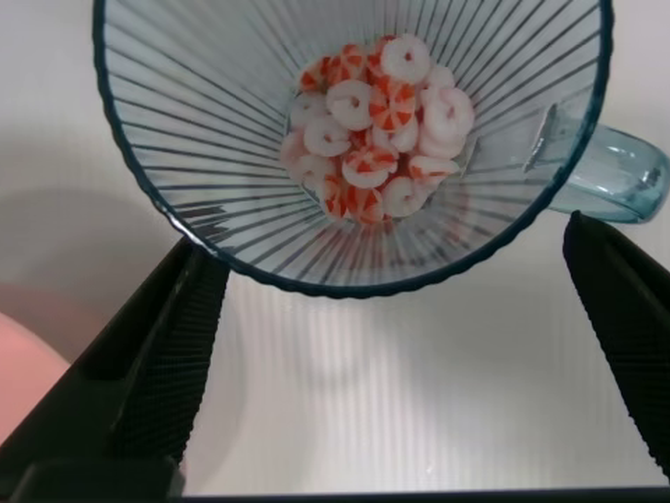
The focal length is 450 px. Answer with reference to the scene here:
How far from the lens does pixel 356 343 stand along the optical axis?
19.2 centimetres

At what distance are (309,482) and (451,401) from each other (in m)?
0.073

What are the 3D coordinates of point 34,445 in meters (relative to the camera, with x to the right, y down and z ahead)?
(-0.042, 0.027, 0.066)

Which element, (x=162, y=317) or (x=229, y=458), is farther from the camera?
(x=229, y=458)

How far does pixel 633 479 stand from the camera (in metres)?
0.186

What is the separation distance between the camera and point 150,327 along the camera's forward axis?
0.277ft

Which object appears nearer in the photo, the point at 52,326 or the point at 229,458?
the point at 52,326

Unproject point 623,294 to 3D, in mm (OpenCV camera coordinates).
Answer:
(59, 9, 89)

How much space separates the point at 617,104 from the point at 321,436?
0.185 metres

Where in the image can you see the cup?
(272, 238)

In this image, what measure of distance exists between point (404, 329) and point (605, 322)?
99 mm

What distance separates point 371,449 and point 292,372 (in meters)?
0.049

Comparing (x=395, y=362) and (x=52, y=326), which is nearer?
(x=52, y=326)

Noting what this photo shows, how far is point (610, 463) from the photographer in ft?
0.612

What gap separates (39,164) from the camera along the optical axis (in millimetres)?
197

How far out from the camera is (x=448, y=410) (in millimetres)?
191

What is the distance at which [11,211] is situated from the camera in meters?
0.201

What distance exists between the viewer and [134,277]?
0.650 feet
